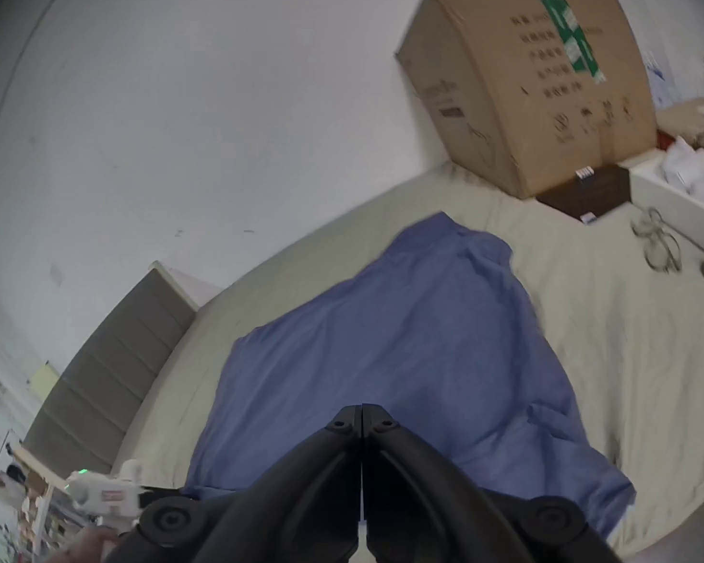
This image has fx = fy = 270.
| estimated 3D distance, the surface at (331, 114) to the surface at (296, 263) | 0.607m |
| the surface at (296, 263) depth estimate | 0.963m |
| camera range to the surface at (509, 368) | 0.253m |
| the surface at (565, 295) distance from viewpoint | 0.287m |
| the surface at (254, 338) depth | 0.673m |
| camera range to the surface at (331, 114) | 0.953m |
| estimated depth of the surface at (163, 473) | 0.433m |
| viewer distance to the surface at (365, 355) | 0.407m |
